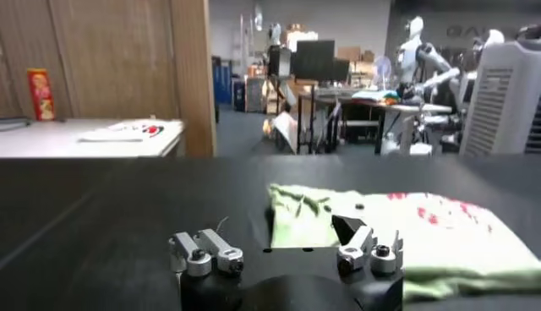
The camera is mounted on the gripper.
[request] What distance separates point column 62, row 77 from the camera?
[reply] It's about 1295 millimeters away.
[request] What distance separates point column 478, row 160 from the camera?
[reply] It's about 717 millimeters away.
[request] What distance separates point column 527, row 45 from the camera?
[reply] It's about 1182 millimeters away.
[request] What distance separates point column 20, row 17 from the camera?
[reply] It's about 1344 millimeters away.
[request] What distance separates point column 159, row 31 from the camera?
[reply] It's about 1369 millimeters away.
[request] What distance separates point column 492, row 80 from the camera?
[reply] It's about 1343 millimeters away.
